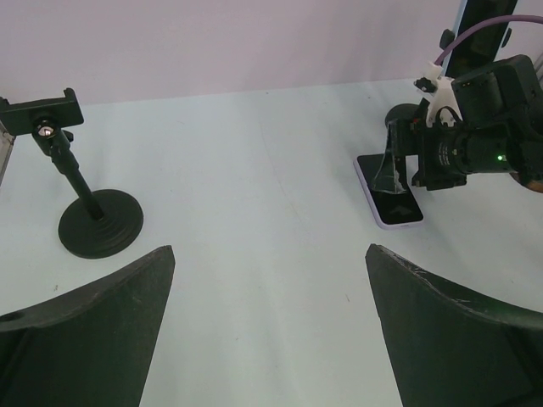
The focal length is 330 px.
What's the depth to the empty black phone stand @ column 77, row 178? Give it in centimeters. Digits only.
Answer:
39.8
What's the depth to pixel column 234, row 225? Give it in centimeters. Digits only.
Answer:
49.0
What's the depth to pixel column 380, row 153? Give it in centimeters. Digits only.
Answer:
60.2
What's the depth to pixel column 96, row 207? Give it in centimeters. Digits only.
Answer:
44.5
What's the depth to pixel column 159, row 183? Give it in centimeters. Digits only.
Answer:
52.6
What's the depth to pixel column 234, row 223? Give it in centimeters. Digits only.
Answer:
49.2
